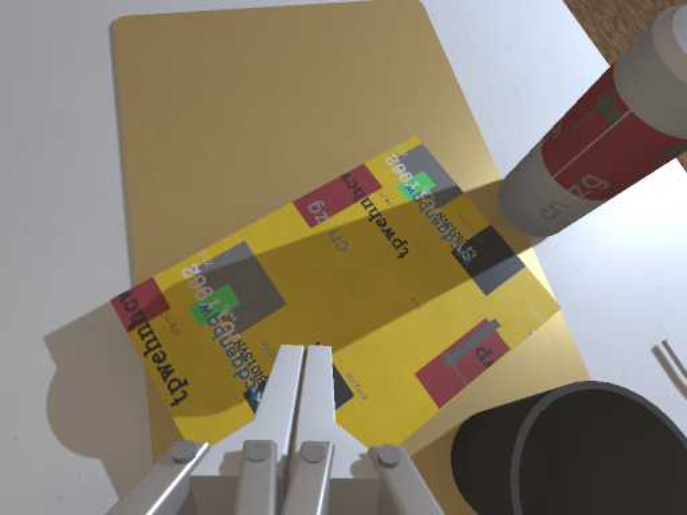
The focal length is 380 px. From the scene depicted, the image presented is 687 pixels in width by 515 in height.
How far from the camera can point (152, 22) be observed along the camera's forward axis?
29.1 centimetres

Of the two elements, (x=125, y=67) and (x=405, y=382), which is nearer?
(x=405, y=382)

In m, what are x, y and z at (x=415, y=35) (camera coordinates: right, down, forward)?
(0.060, -0.186, 0.322)

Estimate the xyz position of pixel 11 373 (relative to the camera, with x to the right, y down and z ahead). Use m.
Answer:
(-0.172, 0.060, 0.199)

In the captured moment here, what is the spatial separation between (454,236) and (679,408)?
0.577 feet

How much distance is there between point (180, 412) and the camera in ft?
0.608

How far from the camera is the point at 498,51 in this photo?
331mm

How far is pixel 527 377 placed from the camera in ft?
0.758

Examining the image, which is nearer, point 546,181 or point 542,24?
point 546,181

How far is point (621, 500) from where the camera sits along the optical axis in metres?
0.167

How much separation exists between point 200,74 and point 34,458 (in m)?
0.253

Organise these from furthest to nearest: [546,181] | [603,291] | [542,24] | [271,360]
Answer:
[542,24] → [603,291] → [546,181] → [271,360]

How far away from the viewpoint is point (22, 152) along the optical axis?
24.3 cm

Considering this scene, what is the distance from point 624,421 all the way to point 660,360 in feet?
0.405

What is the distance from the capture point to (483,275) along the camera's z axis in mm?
232

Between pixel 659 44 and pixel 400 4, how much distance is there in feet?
0.783

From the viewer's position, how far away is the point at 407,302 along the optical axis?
0.721 ft
